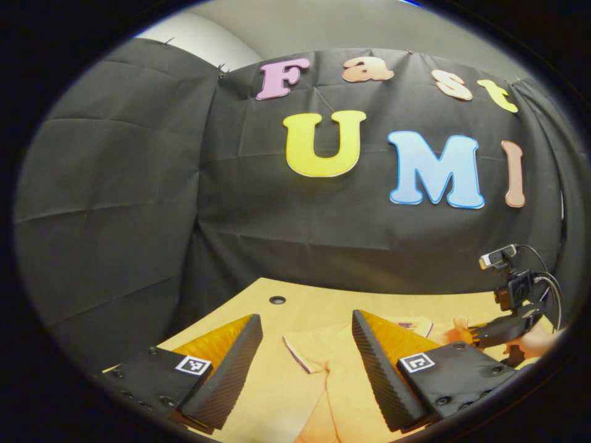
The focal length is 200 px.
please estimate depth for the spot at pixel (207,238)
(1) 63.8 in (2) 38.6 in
(2)
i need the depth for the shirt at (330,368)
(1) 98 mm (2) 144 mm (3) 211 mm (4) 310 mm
(4)
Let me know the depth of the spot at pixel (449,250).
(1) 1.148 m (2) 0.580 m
(2)
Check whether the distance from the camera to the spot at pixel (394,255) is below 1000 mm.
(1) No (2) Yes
(2)
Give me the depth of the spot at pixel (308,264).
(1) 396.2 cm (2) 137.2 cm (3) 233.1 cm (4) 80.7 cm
(4)
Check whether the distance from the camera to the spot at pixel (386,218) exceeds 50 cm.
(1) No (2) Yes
(2)
